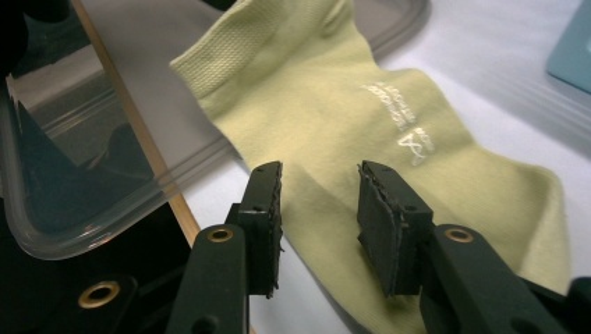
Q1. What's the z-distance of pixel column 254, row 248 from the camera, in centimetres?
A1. 6.8 cm

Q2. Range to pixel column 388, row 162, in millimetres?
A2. 101 mm

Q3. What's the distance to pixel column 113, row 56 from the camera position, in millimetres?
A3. 193 mm

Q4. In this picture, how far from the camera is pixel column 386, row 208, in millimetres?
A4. 72 mm

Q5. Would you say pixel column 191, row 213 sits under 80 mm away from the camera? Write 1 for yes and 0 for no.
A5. 0

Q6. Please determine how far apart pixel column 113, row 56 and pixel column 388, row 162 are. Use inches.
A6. 7.4 in

